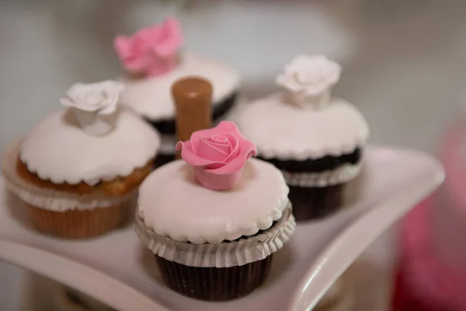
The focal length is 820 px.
Please tell me the depth of the pleated cupcake wrapper seen at (222,249) as seen from the camera. In meters, please. Return JSON. Answer: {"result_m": 0.353}
Estimate the distance from the camera to the glossy white frosting seen at (210,207). In meters, please. Return JSON. Answer: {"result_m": 0.350}
Checking: how far is the pink sugar rose seen at (217,155) from my camera right now, in meters? Return JSON. Answer: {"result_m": 0.356}
Straight-line distance, the glossy white frosting seen at (210,207) to the pleated cupcake wrapper seen at (222,249), in meters? Return JSON. Answer: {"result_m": 0.019}
